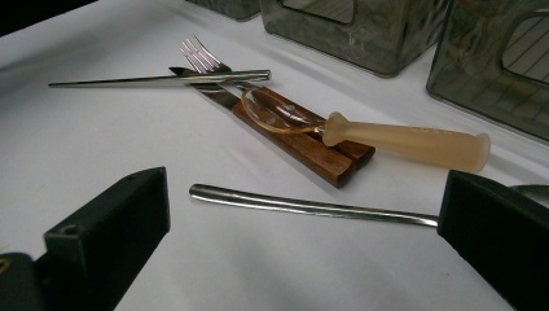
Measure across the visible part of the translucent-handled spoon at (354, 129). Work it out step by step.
Physical span ~ 13.5 cm
Edges: (244, 107), (487, 156)
Span in the image = sqrt((487 - 244)**2 + (156 - 107)**2) = 248 px
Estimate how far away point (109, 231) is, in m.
0.059
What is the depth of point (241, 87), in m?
0.221
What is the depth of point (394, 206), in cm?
13.9
